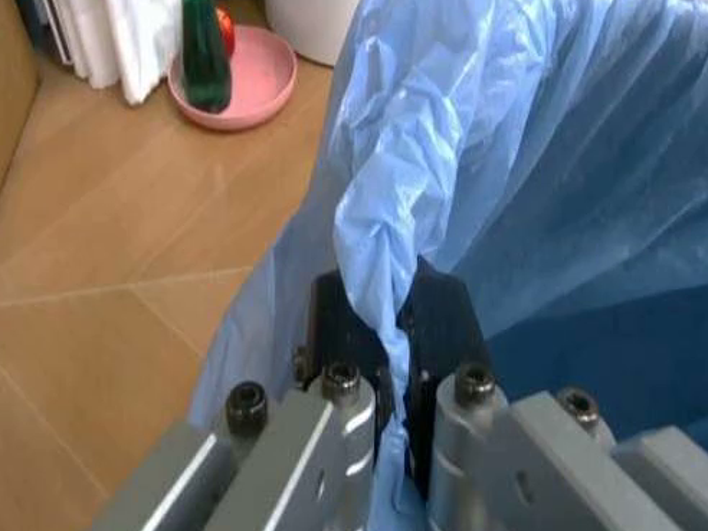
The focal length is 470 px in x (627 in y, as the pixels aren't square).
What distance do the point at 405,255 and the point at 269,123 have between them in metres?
0.69

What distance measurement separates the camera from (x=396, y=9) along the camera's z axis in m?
0.13

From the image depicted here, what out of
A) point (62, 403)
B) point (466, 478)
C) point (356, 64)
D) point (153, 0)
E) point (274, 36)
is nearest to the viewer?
point (466, 478)

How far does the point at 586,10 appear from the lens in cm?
14.4

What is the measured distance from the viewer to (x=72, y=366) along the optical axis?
524 millimetres

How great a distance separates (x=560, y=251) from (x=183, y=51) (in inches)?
25.66

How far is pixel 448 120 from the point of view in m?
0.11

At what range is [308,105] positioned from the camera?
2.573 feet

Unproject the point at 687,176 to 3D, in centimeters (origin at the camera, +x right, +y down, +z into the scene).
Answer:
(12.9, -2.6, 18.3)

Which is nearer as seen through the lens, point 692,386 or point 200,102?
point 692,386

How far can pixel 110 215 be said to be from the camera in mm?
636

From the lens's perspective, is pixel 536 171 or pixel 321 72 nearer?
pixel 536 171

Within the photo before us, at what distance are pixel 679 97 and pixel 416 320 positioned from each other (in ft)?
0.43

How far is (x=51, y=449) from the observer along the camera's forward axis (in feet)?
1.56

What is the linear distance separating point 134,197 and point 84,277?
11.3cm

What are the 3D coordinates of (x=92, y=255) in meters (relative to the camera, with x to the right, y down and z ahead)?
(-0.346, -0.010, 0.600)

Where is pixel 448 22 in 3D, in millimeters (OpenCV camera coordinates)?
(24, -48, 122)

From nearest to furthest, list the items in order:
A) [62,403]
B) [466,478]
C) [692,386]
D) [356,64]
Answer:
[466,478], [356,64], [692,386], [62,403]

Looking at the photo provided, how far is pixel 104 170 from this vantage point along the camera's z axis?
67.6 cm

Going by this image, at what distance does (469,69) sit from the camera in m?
0.12

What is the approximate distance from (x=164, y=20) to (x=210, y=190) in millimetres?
245

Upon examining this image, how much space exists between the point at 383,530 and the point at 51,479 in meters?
0.49

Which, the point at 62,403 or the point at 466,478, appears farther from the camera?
the point at 62,403
